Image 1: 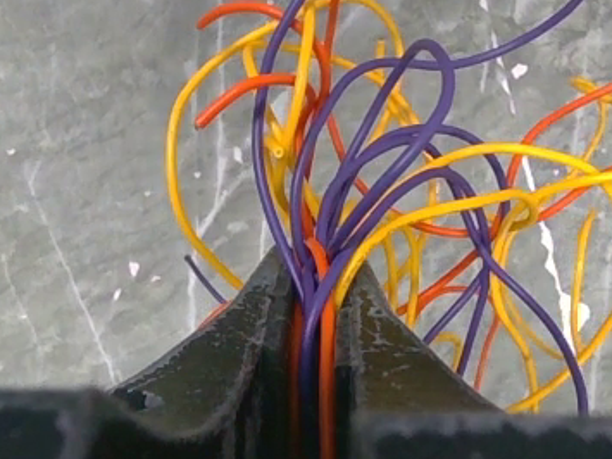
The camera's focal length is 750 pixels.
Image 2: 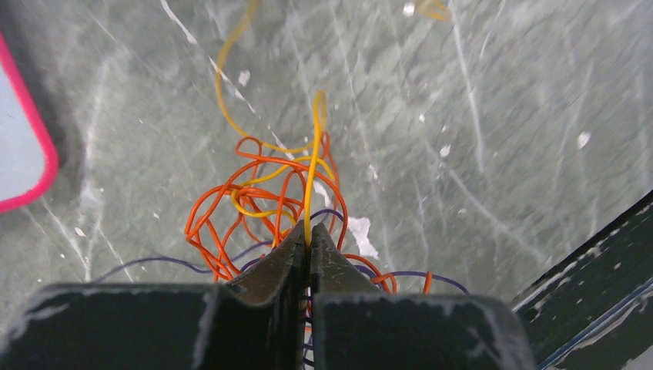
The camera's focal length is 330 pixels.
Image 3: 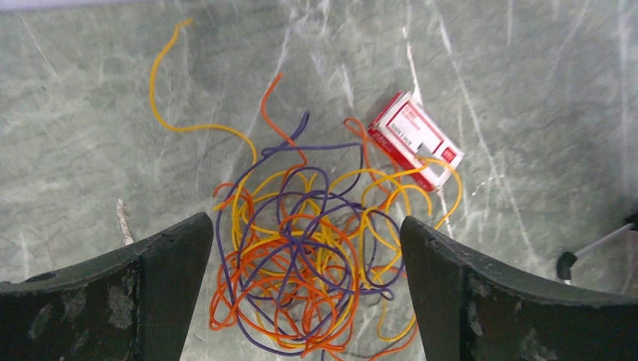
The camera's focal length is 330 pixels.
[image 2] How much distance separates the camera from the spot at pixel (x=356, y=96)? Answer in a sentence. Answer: The distance from the camera to the spot at pixel (x=356, y=96) is 0.215 metres.
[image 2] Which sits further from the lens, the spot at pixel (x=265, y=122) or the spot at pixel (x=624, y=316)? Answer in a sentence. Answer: From the camera's viewpoint, the farther of the spot at pixel (x=624, y=316) and the spot at pixel (x=265, y=122) is the spot at pixel (x=624, y=316).
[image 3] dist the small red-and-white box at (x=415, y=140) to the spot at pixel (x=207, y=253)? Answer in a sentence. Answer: The 3D distance between the small red-and-white box at (x=415, y=140) and the spot at pixel (x=207, y=253) comes to 0.163 metres.
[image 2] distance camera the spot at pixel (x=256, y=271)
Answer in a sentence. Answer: The distance between the camera and the spot at pixel (x=256, y=271) comes out to 0.088 metres.
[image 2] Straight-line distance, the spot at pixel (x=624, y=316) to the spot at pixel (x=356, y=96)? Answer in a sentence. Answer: The direct distance between the spot at pixel (x=624, y=316) and the spot at pixel (x=356, y=96) works out to 0.287 metres.
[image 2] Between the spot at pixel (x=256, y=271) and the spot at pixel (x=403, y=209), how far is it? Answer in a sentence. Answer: distance from the spot at pixel (x=403, y=209) to the spot at pixel (x=256, y=271) is roughly 0.165 metres
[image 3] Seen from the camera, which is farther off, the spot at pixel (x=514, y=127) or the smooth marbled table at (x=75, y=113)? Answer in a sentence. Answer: Between the spot at pixel (x=514, y=127) and the smooth marbled table at (x=75, y=113), the more distant from the lens is the spot at pixel (x=514, y=127).
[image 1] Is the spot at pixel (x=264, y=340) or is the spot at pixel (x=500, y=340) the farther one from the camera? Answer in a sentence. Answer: Given the spot at pixel (x=264, y=340) and the spot at pixel (x=500, y=340), the farther one from the lens is the spot at pixel (x=500, y=340).
